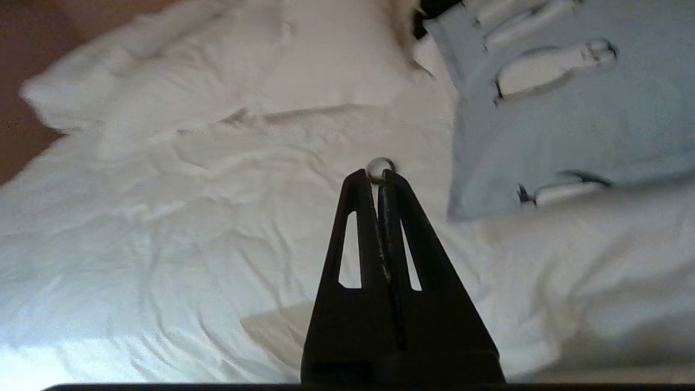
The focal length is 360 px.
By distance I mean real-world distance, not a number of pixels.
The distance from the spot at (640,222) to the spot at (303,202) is 0.507 meters.
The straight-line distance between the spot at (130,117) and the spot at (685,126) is 1.275 meters.
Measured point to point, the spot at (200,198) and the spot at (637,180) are 0.771 meters apart.
